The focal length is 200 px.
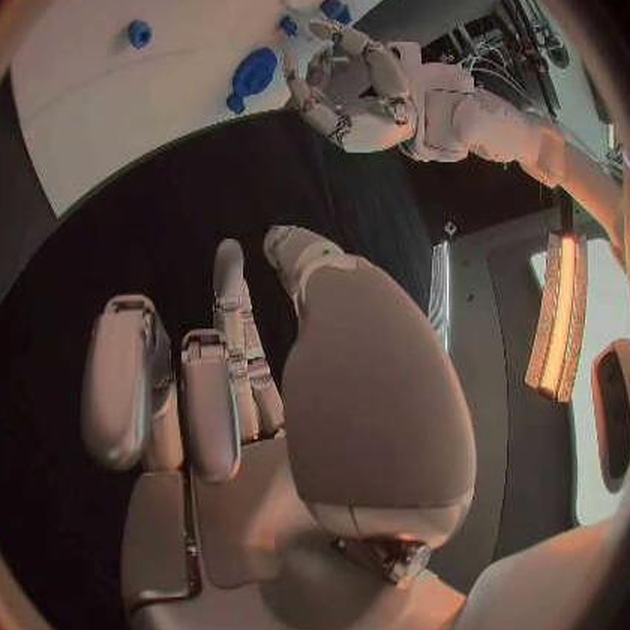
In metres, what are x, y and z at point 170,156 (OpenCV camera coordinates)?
(-0.166, -0.152, 0.171)

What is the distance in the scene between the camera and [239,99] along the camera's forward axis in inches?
7.27

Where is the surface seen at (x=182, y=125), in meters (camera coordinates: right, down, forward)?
(-0.147, -0.178, 0.160)

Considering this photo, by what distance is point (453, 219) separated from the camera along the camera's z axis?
235.6 cm

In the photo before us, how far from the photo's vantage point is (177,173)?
7.11 inches

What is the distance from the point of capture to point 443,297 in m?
2.212

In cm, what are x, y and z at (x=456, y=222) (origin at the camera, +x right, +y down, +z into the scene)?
(200.3, -102.4, 235.9)

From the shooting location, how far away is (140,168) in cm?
14.6

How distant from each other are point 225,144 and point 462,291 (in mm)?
2574

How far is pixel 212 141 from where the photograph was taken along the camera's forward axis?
212 millimetres

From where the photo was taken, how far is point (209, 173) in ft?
0.696

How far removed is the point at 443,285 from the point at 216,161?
107.79 inches

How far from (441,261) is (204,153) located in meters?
3.019

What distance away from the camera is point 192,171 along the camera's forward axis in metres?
0.195

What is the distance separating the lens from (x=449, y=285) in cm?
222.1
